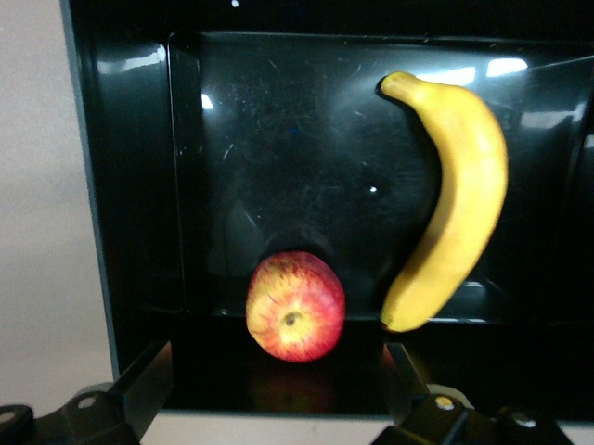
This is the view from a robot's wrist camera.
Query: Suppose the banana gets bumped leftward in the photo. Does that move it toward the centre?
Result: yes
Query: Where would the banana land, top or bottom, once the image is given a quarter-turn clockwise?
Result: bottom
